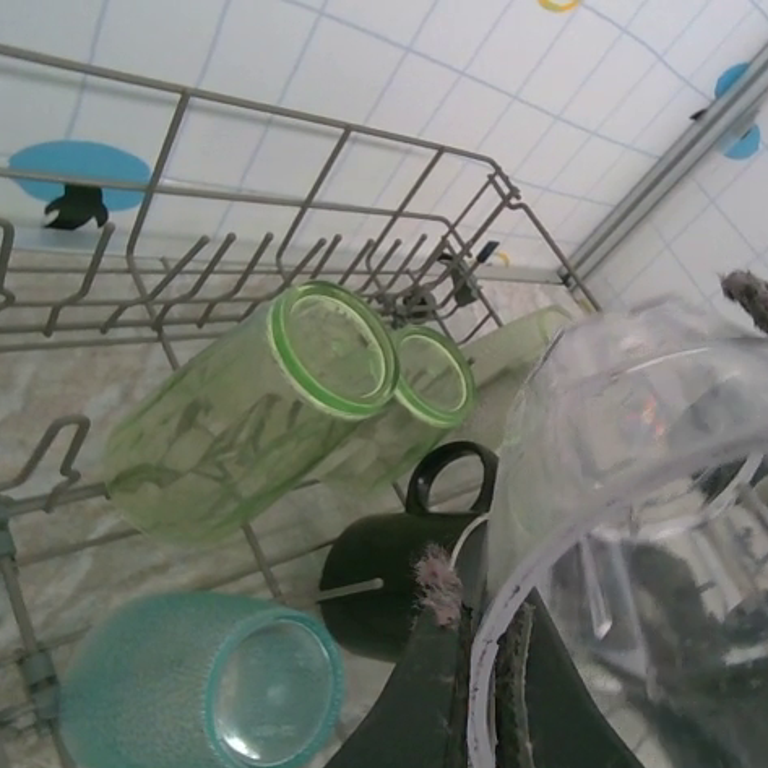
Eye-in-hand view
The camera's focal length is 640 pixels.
- Seen from the camera, does the dish rack at pixel 25,304 have to move closer or farther to get over to the green tumbler at pixel 276,393?
= closer
- Identify the direction, left or right, in which the dish rack at pixel 25,304 must move to be horizontally centred in the picture.
= right
- Going by the photo, to move the dish rack at pixel 25,304 to where the green tumbler at pixel 276,393 is, would you go right or left?
= right
- In the picture, is the dish rack at pixel 25,304 further left or further right than the black mug at pixel 382,547?
= left
- Does the width of the green tumbler at pixel 276,393 fall short of 0.1 m?
= yes
